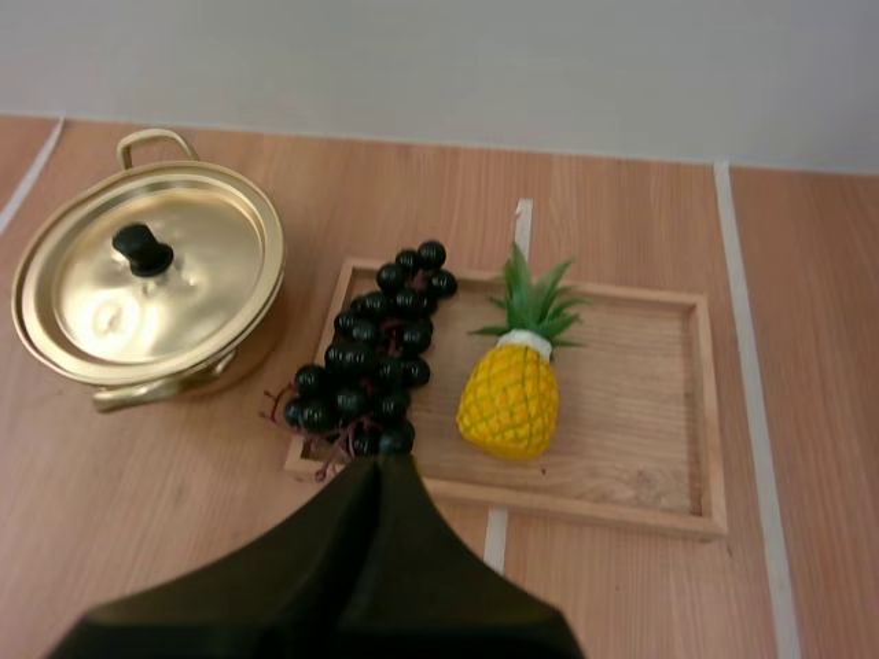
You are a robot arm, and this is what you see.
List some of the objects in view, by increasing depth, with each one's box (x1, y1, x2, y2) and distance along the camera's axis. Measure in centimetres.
- yellow toy pineapple: [456, 244, 585, 460]; 29.3 cm
- black grape bunch: [264, 240, 457, 481]; 30.5 cm
- gold metal pot: [12, 129, 284, 412]; 32.8 cm
- wooden tray: [316, 259, 727, 540]; 33.9 cm

